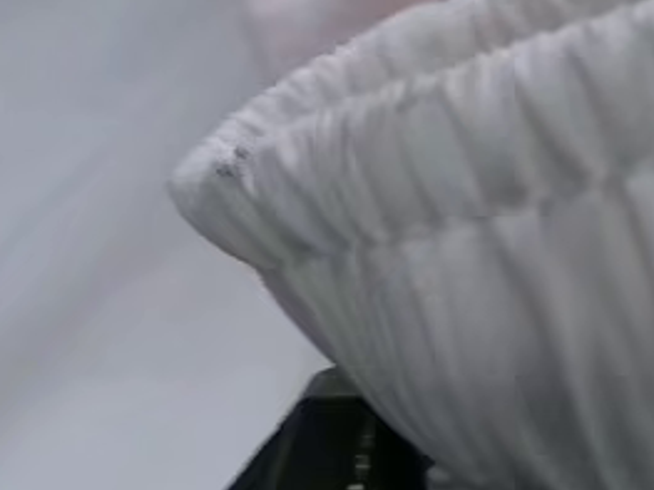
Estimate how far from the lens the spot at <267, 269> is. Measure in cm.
6.9

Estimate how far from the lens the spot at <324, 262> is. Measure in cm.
6.4

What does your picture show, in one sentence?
It shows a close-up of white, gathered fabric with an elastic-looking edge, with a dark object partly visible beneath it.

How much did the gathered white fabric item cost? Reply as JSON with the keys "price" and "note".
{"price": null, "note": "I can't tell what it cost from the photo."}

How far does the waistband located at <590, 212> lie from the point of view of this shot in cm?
5.5

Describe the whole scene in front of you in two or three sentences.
White fabric with a gathered, elastic-looking edge fills much of the right side of the view, with a few small dark marks near its left tip. A black object pokes out below it at the bottom. The background is a plain, blurry pale grey, with a faint pinkish patch near the top.

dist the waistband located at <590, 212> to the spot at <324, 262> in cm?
1.8

